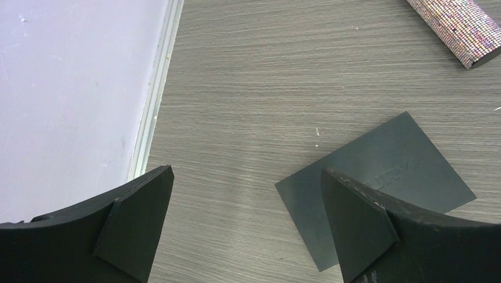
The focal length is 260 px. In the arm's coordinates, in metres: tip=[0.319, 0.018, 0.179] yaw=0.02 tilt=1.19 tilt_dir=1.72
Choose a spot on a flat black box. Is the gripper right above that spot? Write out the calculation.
Flat black box: pixel (378, 183)
Where the gripper would land: (289, 195)
Gap right in the picture ~ 0.091 m
Gap up in the picture ~ 0.008 m
Picture right, in the arm's axes = (cos(yaw), sin(yaw)) = (cos(0.02), sin(0.02)) = (1.000, 0.020)
Picture up, in the arm's axes = (-sin(yaw), cos(yaw)) = (-0.020, 1.000)
Move = gap right * picture right + gap up * picture up = 0.091 * (1.000, 0.020) + 0.008 * (-0.020, 1.000) = (0.091, 0.010) m
Goal = tip + move = (0.319, 0.018) + (0.091, 0.010) = (0.410, 0.028) m
Distance to move = sqrt(0.091**2 + 0.010**2) = 0.092 m
Lined up (within 0.02 m)? 0.092 >= 0.02, so no
